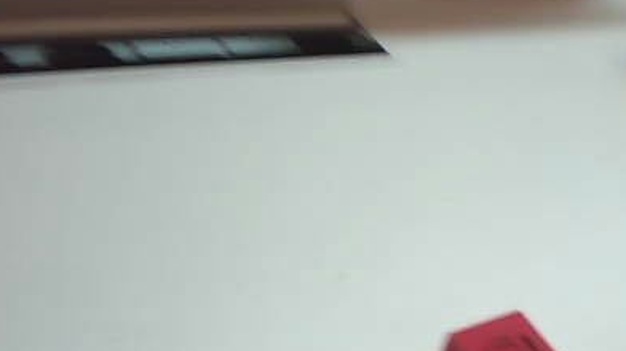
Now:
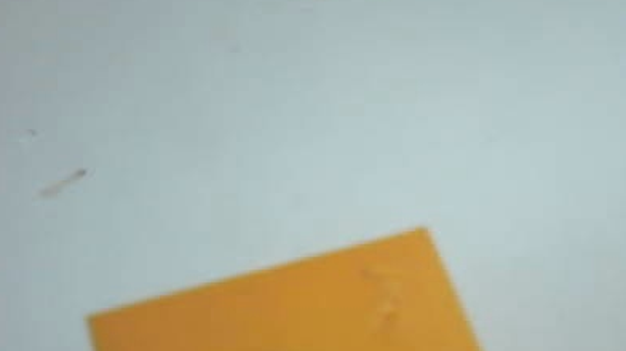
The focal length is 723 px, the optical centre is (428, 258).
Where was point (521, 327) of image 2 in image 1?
[550, 336]
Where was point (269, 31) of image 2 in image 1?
[405, 224]
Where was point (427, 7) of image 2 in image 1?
[472, 211]
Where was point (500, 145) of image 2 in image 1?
[521, 266]
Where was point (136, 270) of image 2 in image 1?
[381, 317]
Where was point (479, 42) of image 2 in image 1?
[500, 224]
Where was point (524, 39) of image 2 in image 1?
[520, 222]
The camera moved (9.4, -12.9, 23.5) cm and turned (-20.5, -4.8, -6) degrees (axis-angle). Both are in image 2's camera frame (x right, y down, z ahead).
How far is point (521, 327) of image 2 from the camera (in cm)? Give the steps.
Same point in image 1: (550, 336)
Lens distortion: small
Without the rotation = (550, 336) rotated by (20.5, 4.8, 6) degrees = (622, 89)
Shift in y = 89 - 327 = -238 px
Pixels from centre = 89 - 258 = -169 px
Depth = (focal length · move down - pixels from centre · move ahead) / shift = (723 · (-12.9) - (-169) · 23.5) / (-238) = (-9326.7 - (-3971.5)) / (-238) = -5355.2 / (-238) = 22.5 cm
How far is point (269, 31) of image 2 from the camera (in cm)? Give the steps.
Same point in image 1: (405, 224)
Lens distortion: small
Without the rotation = (405, 224) rotated by (20.5, 4.8, 6) degrees = (485, -51)
Shift in x = 485 - 269 = 216 px
Pixels from centre = 485 - 428 = 57 px
Depth = (focal length · move right - pixels from centre · move ahead) / shift = (723 · 9.4 - 57 · 23.5) / 216 = (6796.2 - 1339.5) / 216 = 5456.7 / 216 = 25.3 cm
